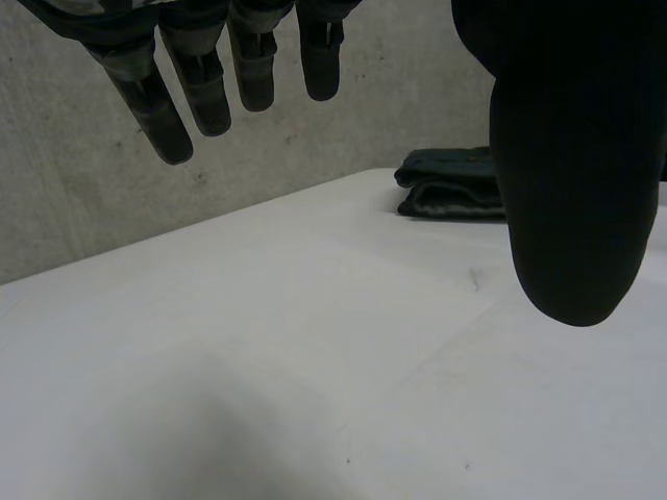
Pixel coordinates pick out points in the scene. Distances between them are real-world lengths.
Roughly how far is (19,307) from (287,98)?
563 millimetres

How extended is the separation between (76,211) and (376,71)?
27.19 inches

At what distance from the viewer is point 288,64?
784 millimetres

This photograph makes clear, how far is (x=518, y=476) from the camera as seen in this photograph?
0.19m

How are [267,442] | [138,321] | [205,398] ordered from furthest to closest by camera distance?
[138,321], [205,398], [267,442]

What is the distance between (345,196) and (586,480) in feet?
2.01

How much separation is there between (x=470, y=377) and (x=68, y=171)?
0.60 m

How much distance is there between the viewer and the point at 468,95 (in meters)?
1.21

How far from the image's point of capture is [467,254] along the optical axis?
437 mm

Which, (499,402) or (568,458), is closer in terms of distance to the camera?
(568,458)

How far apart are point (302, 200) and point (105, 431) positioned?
0.56 meters

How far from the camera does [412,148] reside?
1083mm

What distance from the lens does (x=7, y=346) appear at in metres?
0.38

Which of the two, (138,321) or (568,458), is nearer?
(568,458)

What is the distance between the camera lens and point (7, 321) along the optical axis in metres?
0.43

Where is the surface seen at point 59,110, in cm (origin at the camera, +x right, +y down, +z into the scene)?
(-37.9, -19.7, 56.0)

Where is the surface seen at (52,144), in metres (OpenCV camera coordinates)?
(-0.391, -0.152, 0.562)

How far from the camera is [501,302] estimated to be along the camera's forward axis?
0.34 m

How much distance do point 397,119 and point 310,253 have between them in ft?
2.13

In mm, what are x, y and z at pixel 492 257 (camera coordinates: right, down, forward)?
(164, 5, 423)

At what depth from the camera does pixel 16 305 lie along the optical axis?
475 mm

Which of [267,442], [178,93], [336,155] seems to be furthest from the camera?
[336,155]

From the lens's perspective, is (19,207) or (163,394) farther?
(19,207)
